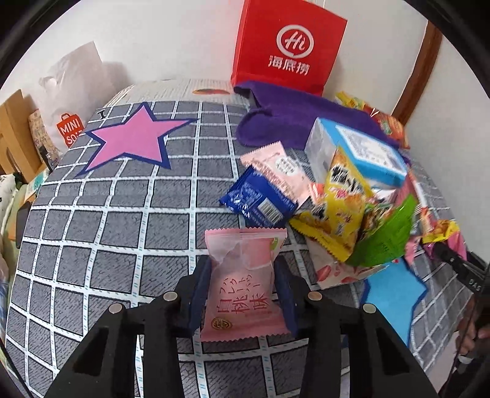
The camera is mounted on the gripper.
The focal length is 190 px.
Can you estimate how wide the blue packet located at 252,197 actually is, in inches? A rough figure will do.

Somewhere near 2 in.

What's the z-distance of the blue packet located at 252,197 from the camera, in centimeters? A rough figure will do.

16 cm.

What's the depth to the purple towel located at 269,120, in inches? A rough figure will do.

I'd say 8 in.

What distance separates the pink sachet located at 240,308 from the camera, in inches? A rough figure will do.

The camera is 4 in from the pink sachet located at 240,308.

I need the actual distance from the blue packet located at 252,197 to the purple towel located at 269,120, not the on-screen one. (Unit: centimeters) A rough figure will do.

Looks like 12 cm.

